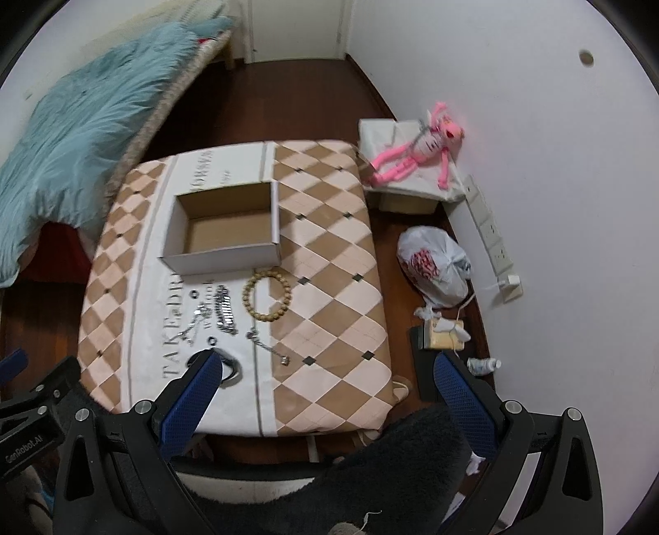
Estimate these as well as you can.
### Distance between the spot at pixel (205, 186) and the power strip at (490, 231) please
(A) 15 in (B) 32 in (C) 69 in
(B)

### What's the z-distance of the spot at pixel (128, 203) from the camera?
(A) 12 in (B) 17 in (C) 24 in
(B)

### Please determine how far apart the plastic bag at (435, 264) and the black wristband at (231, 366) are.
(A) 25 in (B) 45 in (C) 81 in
(A)

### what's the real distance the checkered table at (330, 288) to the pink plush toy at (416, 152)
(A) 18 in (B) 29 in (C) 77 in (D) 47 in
(B)

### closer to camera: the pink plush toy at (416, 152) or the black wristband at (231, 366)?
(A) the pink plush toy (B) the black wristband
(B)

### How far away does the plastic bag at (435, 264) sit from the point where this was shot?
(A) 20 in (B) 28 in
(B)

